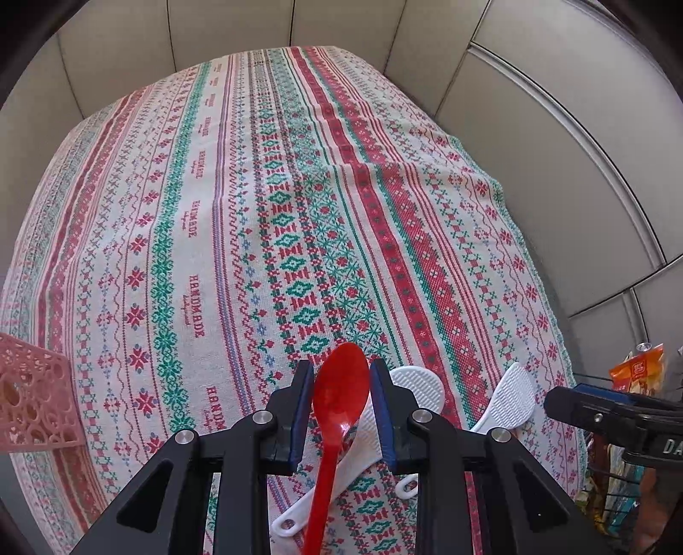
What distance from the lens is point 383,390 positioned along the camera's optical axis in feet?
0.314

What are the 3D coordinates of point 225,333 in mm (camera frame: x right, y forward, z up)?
(-71, 147, -20)

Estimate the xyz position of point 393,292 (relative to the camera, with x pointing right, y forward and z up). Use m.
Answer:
(0.034, 0.175, 0.005)

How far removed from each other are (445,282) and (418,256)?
0.028 m

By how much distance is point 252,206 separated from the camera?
0.173 metres

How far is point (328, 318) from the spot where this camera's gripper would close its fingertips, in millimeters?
39

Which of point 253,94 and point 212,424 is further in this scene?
point 253,94

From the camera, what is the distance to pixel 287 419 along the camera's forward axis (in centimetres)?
8.1

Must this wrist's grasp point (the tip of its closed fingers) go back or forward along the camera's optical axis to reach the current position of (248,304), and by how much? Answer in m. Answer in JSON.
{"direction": "forward", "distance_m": 0.025}

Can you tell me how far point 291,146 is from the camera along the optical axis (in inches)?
8.52

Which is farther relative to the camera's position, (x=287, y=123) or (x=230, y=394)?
(x=287, y=123)

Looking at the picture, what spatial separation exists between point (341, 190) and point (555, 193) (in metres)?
0.570

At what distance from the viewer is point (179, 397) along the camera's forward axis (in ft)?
0.422

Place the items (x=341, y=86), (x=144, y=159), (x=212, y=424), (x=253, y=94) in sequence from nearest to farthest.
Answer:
1. (x=212, y=424)
2. (x=144, y=159)
3. (x=253, y=94)
4. (x=341, y=86)

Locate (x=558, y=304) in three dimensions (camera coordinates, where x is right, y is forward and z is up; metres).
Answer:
(0.552, 0.509, -0.010)

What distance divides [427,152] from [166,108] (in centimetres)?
34.5

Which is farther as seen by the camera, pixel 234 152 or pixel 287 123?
pixel 287 123

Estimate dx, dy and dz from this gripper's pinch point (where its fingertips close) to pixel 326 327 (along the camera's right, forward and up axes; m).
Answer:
(-0.010, 0.029, 0.018)

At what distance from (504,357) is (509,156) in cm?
62.3

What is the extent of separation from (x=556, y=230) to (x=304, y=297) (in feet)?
2.079

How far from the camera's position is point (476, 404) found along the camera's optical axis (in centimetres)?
15.8

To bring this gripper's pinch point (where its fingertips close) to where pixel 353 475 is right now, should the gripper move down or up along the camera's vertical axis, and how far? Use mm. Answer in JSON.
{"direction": "down", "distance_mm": 68}

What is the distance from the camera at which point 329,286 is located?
0.553 feet

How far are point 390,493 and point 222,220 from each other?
217mm

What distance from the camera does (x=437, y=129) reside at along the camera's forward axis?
0.895 ft

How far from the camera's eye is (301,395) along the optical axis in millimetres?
95

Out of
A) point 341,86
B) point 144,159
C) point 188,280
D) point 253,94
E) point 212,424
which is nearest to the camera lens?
point 212,424
